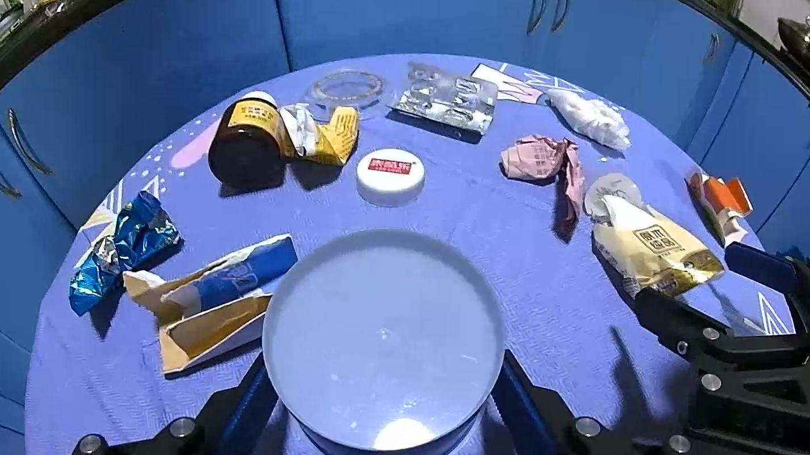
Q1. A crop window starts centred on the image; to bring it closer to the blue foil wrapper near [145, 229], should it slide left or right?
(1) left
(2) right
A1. (1) left

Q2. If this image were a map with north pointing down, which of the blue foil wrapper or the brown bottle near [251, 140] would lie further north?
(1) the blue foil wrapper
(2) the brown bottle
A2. (1) the blue foil wrapper

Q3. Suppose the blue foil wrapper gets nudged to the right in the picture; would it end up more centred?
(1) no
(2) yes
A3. (2) yes

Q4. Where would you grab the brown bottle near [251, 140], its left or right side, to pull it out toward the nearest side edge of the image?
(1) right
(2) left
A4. (2) left

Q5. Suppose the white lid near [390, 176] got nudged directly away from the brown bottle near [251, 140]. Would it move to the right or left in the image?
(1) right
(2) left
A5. (1) right

